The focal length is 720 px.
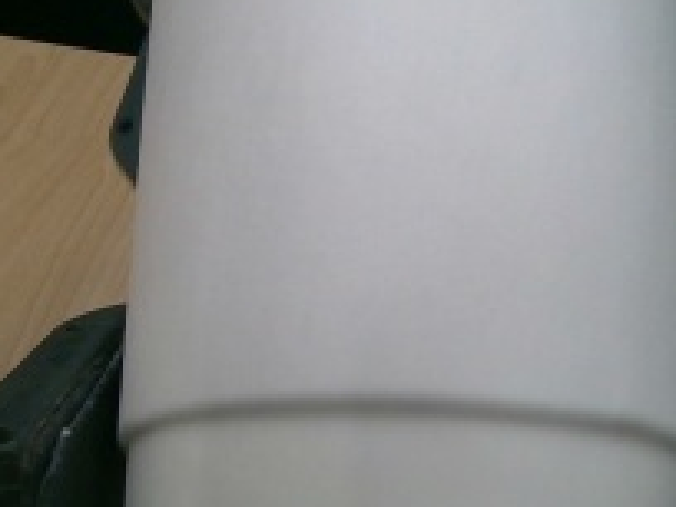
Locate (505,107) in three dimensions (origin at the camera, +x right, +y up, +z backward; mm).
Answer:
(15, 13, -65)

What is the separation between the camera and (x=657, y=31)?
0.07 meters

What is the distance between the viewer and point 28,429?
0.07 m

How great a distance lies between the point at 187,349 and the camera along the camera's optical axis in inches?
2.60

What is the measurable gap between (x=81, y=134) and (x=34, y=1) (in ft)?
2.63

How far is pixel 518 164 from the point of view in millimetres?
64

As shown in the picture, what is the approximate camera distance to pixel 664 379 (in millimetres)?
65

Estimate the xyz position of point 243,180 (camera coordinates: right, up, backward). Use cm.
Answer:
(-0.9, 0.7, -6.7)

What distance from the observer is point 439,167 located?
0.06 m

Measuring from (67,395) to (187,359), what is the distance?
1.6cm

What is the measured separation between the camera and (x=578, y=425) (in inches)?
2.34

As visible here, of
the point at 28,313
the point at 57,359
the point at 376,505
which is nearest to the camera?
the point at 376,505

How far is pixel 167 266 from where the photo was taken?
0.234 ft

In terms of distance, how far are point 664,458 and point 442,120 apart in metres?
0.04

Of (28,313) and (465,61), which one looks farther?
(28,313)

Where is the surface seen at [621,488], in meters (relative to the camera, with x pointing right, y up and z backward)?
(0.024, -0.020, -0.060)

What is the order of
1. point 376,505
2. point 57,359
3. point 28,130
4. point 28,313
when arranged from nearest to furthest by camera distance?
1. point 376,505
2. point 57,359
3. point 28,313
4. point 28,130

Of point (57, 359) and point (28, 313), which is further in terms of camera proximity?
point (28, 313)

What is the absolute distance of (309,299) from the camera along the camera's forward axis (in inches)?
2.42

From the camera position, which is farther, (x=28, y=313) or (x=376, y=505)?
(x=28, y=313)
